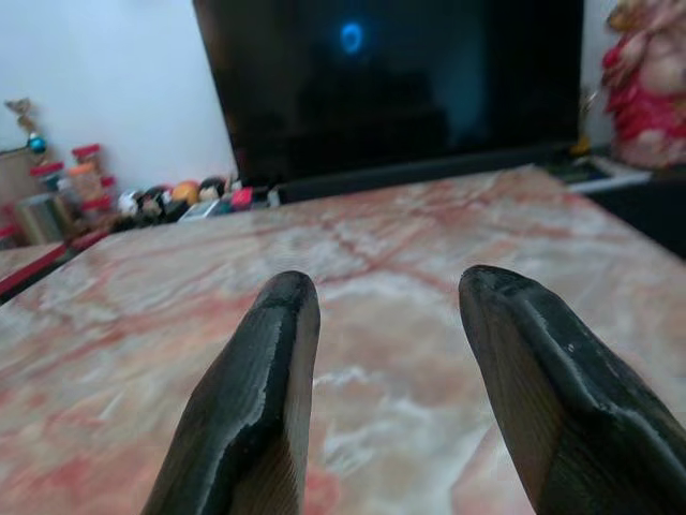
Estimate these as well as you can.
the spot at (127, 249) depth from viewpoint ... 808 mm
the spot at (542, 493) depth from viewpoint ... 71 mm
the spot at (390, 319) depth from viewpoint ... 417 mm
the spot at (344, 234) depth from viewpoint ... 653 mm
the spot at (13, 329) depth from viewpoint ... 559 mm
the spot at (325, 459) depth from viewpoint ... 281 mm
